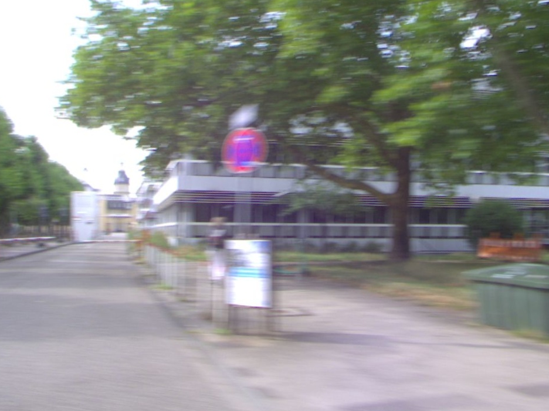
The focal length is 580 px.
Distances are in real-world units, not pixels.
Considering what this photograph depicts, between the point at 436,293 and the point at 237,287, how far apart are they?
17.0 feet

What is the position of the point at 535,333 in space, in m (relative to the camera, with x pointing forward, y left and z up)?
(7.30, -3.35, -1.58)

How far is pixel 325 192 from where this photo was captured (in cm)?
3226

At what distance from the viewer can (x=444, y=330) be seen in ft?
26.7

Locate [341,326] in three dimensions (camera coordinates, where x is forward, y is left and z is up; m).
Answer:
(8.46, -0.99, -1.73)

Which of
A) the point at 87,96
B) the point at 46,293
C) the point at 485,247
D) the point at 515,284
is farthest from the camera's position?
the point at 485,247

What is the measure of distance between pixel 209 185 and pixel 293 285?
2118 cm

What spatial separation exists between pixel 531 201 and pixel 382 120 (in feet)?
68.7

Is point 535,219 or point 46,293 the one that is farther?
point 535,219

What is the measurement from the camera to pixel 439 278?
1546 cm

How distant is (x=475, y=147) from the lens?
8480mm

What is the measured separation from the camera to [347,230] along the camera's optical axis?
38.5m

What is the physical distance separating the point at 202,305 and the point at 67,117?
342 inches

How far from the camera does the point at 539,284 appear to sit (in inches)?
281

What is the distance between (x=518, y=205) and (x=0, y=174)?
1333 inches

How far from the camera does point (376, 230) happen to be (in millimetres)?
39099

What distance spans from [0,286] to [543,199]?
37.6m

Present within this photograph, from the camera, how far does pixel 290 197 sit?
116ft

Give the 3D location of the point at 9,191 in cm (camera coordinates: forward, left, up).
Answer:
(3994, 1825, 94)

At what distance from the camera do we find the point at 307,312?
1000 cm

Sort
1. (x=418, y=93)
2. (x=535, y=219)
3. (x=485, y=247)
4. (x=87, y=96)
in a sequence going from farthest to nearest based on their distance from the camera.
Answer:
1. (x=535, y=219)
2. (x=485, y=247)
3. (x=87, y=96)
4. (x=418, y=93)

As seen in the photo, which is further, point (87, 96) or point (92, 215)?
point (92, 215)

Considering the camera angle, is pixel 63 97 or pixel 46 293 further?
pixel 63 97
